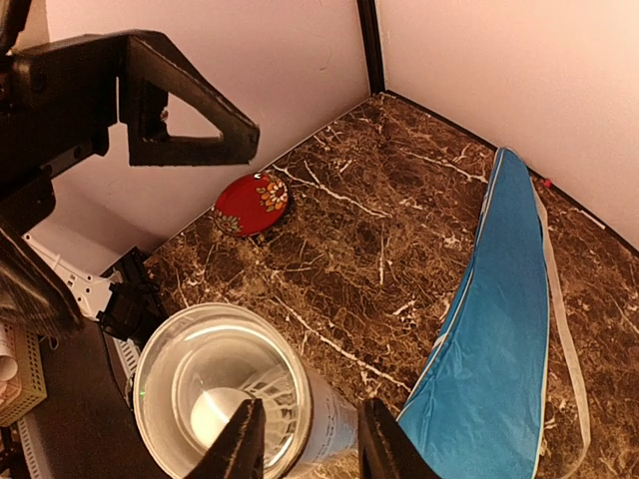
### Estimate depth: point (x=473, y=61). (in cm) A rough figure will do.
About 56 cm.

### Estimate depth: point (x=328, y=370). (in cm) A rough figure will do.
About 48 cm.

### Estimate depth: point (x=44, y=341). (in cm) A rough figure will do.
About 61 cm.

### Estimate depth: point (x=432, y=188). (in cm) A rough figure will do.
About 61 cm.

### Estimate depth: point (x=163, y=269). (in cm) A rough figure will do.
About 64 cm.

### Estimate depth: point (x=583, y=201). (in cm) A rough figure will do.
About 53 cm.

